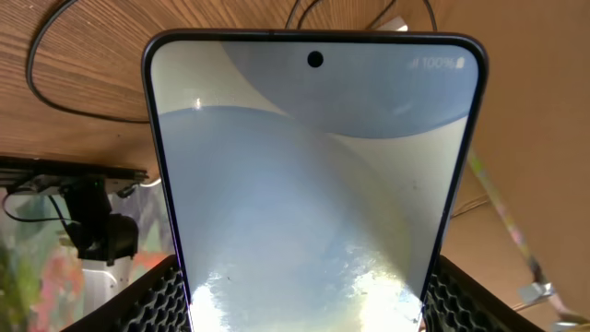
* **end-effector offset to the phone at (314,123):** Right: 1 centimetre, up: 5 centimetres, back: 0 centimetres
